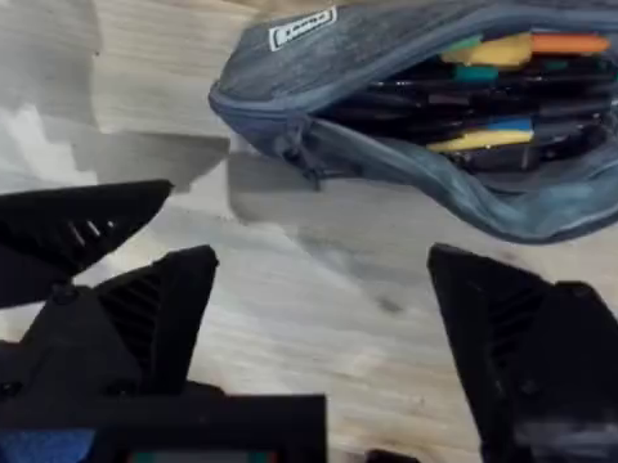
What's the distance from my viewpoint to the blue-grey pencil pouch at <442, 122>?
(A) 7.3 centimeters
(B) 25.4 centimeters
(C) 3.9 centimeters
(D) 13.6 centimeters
B
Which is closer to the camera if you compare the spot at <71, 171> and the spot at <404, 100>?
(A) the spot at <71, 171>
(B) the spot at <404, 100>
B
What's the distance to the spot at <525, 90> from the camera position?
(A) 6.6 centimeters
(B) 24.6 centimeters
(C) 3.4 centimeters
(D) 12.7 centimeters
B
